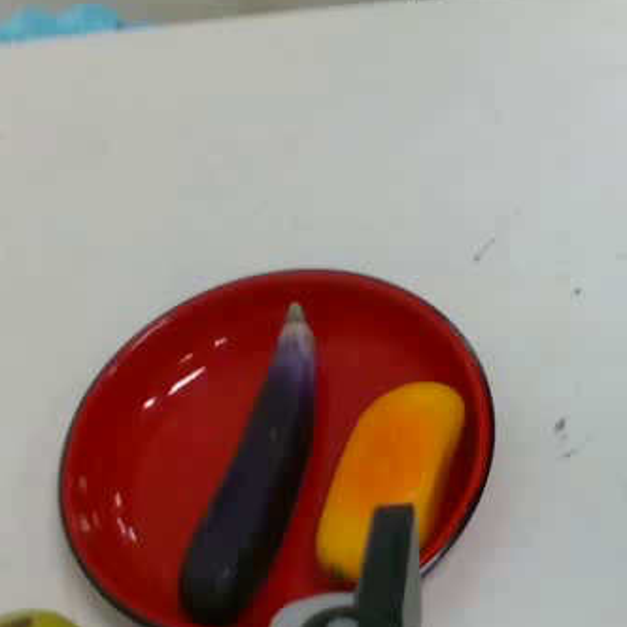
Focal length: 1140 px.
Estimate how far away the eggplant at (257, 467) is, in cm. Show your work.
Physical size ≈ 3.8 cm
Edge pixels: (235, 458), (299, 486)
Apparent size = √((299 − 235)² + (486 − 458)²) = 70 px
Distance = focal length × physical size ÷ apparent size = 1140 × 3.8 ÷ 70 = 61.9 cm
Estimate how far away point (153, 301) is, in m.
0.743
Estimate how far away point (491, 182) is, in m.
0.771
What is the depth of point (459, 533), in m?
0.589
